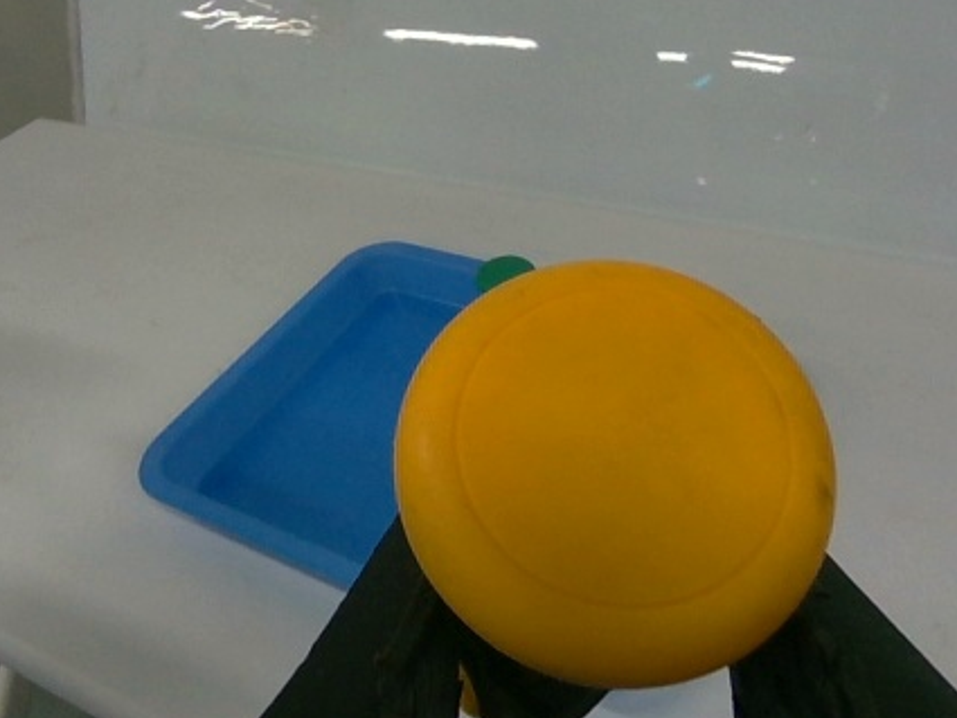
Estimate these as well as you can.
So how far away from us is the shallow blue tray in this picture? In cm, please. 55.5 centimetres
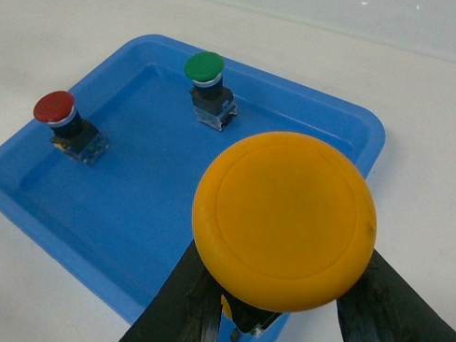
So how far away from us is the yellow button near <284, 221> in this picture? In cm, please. 7.2 centimetres
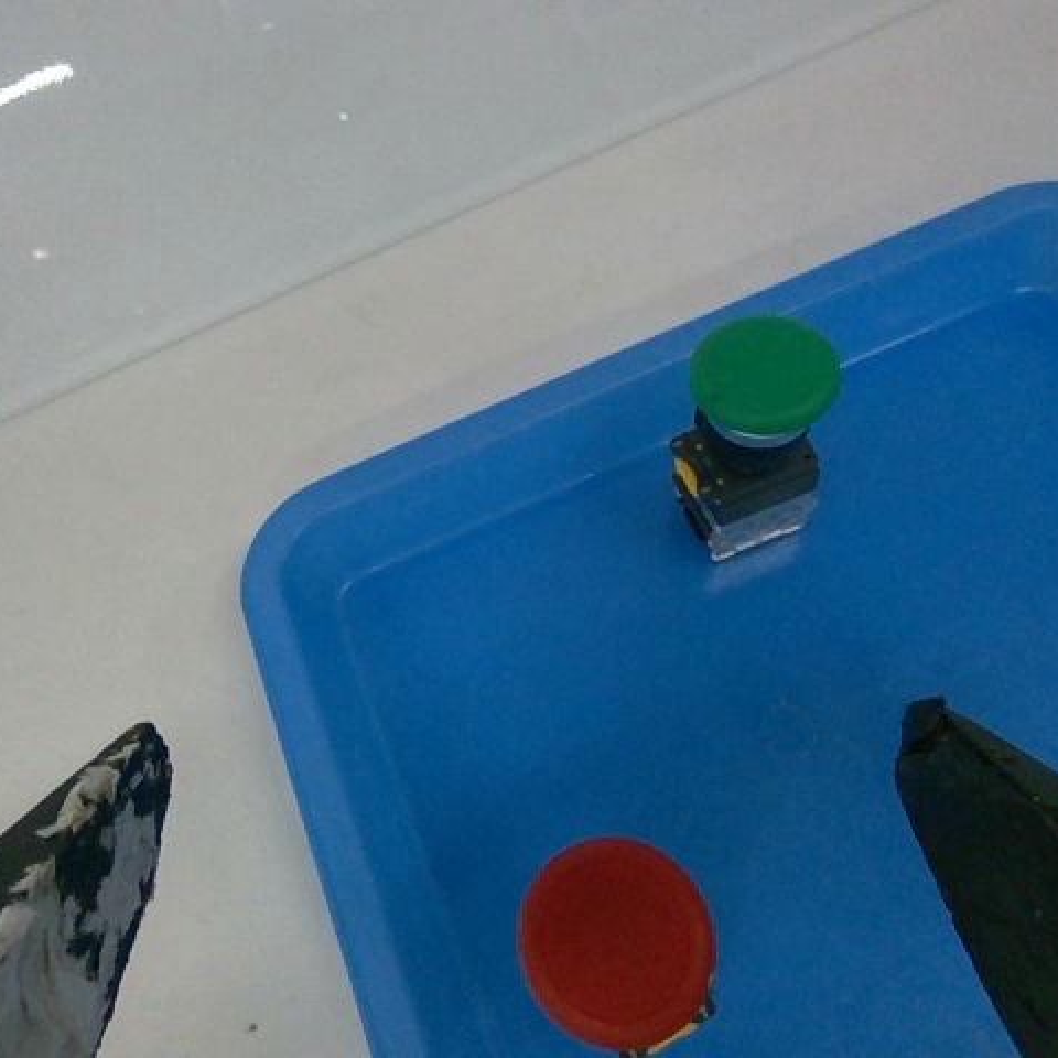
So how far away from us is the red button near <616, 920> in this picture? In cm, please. 16.9 centimetres
